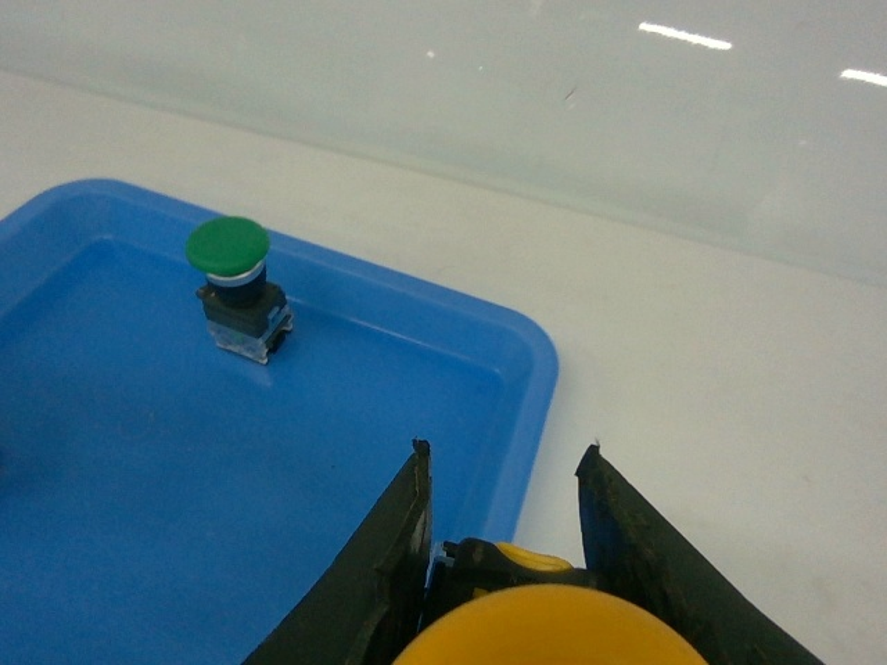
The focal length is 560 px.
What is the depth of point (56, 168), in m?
0.39
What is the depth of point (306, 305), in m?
0.33
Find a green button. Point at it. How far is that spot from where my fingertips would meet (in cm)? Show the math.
Where the fingertips would meet: at (505, 473), depth ~ 10.1 cm
Green button: at (226, 245), depth ~ 25.3 cm
Forward = object depth - fingertip depth = 25.3 - 10.1 = 15.2 cm
Right of the fingertips ~ -11.4 cm
Down from the fingertips ~ -6.9 cm
Distance = sqrt(forward**2 + right**2 + down**2) = sqrt(15.2**2 + (-11.4)**2 + (-6.9)**2) = 20.2 cm
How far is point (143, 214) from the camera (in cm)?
33.5
